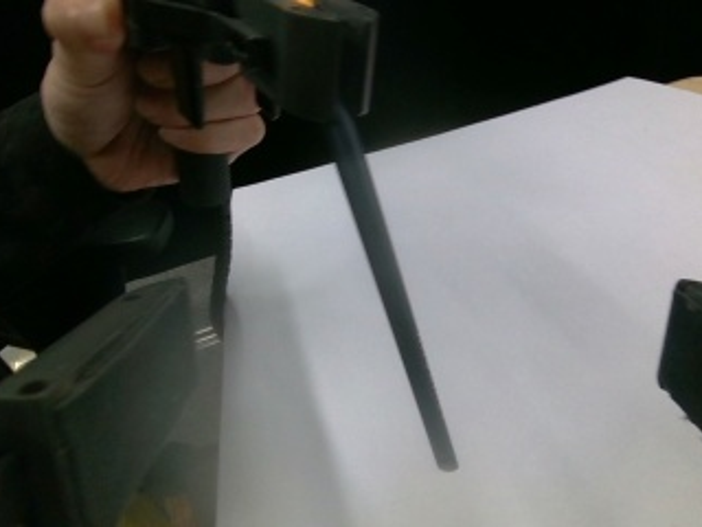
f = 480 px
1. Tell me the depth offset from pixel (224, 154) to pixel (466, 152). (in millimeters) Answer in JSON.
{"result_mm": 259}
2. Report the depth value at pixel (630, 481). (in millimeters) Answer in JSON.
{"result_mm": 188}
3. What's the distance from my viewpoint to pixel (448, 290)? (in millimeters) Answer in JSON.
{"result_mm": 313}
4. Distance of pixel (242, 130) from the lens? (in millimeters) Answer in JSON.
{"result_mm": 216}
